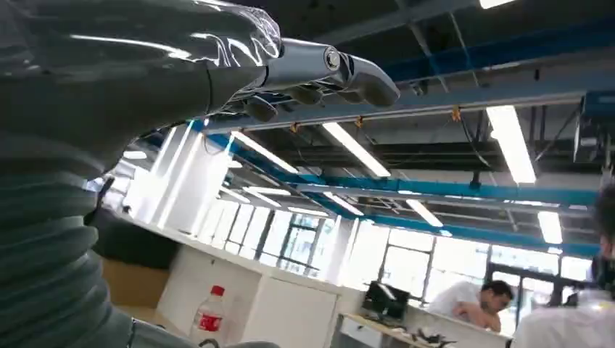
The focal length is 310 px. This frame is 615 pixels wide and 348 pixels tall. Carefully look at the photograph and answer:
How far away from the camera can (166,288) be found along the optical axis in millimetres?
878

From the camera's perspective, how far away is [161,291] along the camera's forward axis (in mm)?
881
